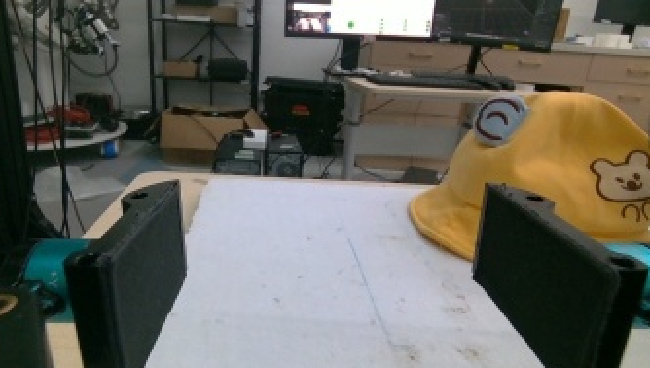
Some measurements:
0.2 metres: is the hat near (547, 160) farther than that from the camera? yes
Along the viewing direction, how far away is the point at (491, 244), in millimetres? 111
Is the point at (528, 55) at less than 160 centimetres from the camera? no
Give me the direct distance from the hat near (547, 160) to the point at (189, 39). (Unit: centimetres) 325.8
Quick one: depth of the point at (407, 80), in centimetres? 162.1
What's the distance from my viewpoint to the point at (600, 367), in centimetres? 7.4
